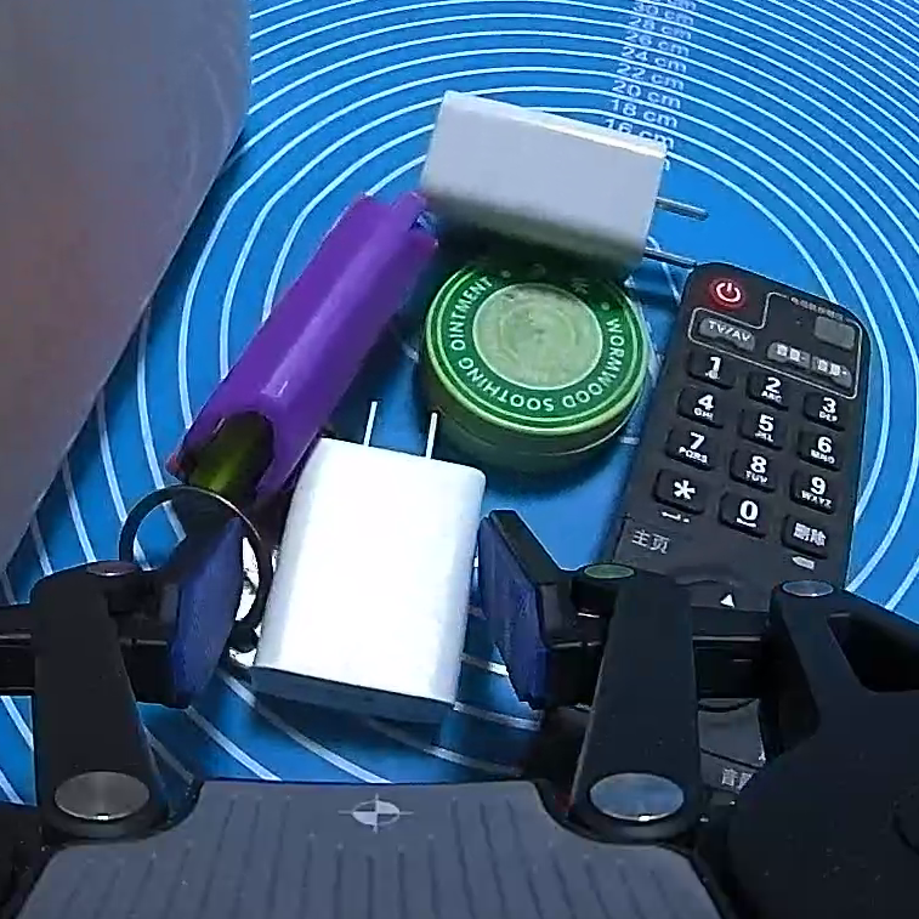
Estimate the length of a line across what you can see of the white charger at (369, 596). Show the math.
True span ≈ 4.3 cm
Edges: (349, 711), (395, 451)
Apparent span = sqrt((395 - 349)^2 + (711 - 451)^2) = 264 px
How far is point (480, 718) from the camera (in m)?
0.159
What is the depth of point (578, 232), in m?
0.185
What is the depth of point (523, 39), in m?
0.279
